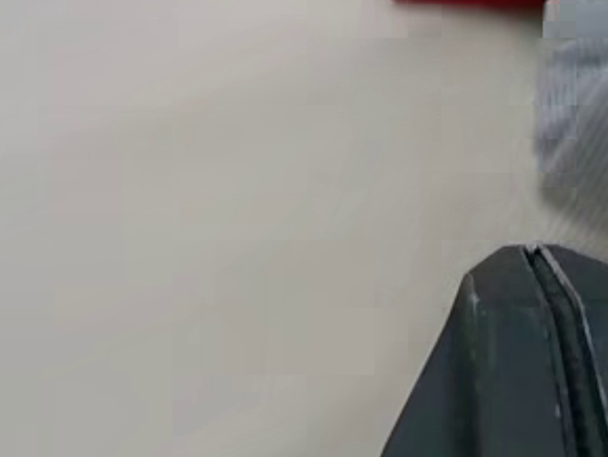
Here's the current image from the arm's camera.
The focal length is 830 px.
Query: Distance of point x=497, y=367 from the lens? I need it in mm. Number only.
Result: 66
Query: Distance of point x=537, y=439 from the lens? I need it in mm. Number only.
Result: 60
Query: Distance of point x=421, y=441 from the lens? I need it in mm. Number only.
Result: 65
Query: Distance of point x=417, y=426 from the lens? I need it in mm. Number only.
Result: 67
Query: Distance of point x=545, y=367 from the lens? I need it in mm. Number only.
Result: 66
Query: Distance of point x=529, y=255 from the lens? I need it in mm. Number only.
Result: 86
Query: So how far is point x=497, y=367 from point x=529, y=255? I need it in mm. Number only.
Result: 23
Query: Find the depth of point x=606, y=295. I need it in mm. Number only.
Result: 73
